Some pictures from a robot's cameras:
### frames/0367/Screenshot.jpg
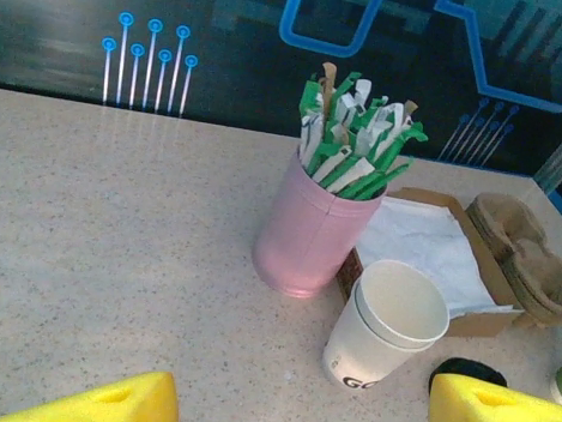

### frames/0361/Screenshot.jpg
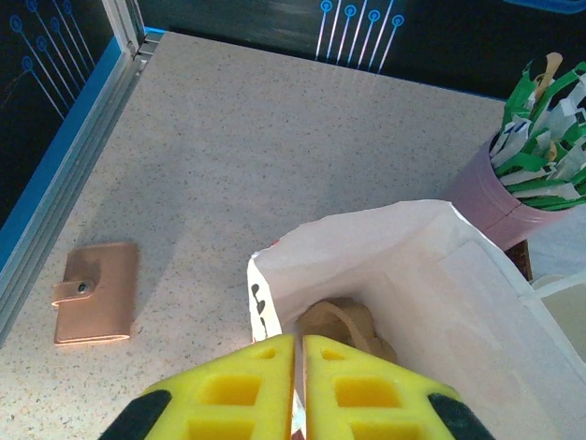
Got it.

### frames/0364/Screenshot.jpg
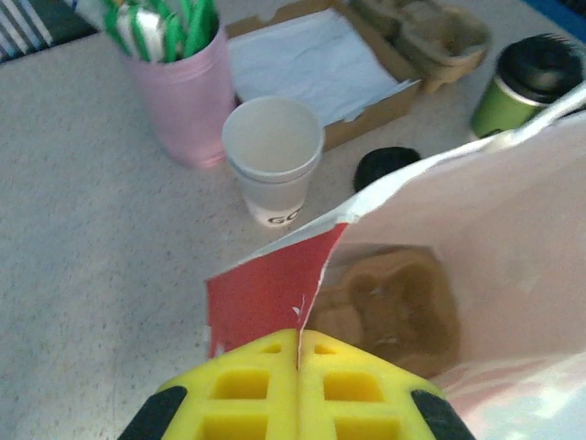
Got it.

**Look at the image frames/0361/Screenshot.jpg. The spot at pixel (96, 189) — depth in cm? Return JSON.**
{"result_cm": 46.3}

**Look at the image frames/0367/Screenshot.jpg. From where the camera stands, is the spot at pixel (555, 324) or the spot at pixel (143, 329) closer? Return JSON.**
{"result": "spot at pixel (143, 329)"}

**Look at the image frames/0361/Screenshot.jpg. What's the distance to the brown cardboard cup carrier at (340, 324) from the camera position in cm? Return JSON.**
{"result_cm": 34.0}

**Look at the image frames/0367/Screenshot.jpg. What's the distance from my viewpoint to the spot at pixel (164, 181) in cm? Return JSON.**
{"result_cm": 60.7}

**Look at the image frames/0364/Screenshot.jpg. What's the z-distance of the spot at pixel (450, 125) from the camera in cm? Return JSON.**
{"result_cm": 48.3}

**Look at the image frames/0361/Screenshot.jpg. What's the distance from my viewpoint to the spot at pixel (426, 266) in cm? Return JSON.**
{"result_cm": 23.7}

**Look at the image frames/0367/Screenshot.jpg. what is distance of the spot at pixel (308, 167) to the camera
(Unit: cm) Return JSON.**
{"result_cm": 43.6}

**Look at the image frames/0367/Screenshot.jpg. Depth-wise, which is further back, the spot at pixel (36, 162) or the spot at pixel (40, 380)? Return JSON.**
{"result": "spot at pixel (36, 162)"}

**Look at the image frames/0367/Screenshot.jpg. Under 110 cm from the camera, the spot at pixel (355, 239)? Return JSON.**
{"result": true}

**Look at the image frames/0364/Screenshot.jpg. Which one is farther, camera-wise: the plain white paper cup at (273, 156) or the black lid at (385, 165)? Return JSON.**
{"result": "black lid"}

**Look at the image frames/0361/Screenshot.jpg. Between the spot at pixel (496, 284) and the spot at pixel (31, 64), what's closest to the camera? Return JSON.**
{"result": "spot at pixel (496, 284)"}

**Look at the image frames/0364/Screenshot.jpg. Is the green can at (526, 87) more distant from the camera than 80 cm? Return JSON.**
{"result": false}

